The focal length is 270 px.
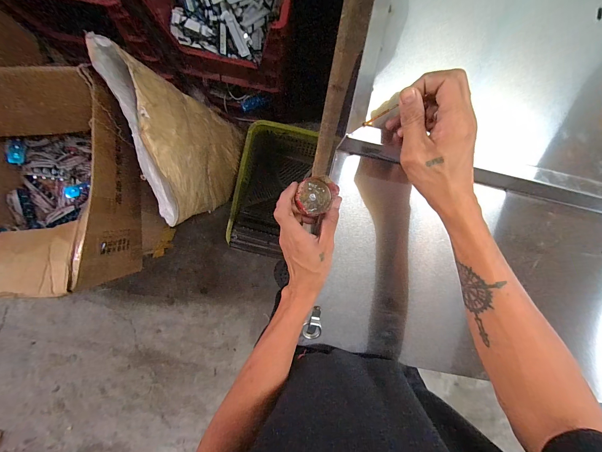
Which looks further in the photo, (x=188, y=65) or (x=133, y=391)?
(x=133, y=391)

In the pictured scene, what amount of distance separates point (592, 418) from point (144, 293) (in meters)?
1.409

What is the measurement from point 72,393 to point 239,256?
937 millimetres

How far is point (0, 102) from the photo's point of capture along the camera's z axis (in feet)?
2.492

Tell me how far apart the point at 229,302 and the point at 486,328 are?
1.168m

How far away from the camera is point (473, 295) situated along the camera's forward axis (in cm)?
29.5

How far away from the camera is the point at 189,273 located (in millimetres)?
1258

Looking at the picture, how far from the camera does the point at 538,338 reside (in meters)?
0.264

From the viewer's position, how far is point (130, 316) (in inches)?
48.24

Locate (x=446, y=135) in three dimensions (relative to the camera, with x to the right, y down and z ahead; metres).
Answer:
(0.139, -0.087, 0.257)

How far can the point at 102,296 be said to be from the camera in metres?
1.231

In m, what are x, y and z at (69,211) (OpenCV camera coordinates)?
(-0.804, -0.049, 0.936)

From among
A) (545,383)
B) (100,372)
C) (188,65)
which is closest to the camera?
(545,383)

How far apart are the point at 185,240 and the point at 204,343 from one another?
49.6cm

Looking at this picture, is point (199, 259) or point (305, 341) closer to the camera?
point (305, 341)

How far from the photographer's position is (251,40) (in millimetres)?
879

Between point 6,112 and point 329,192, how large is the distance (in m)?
1.012

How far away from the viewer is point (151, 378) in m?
1.231

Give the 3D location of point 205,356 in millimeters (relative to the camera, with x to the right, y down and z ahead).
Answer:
(-448, 613, 1269)

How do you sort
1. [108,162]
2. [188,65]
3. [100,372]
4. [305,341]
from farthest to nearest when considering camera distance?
[100,372]
[188,65]
[108,162]
[305,341]

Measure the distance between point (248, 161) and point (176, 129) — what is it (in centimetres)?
35.2

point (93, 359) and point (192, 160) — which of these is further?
point (93, 359)

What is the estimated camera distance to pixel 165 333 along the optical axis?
125.0 cm
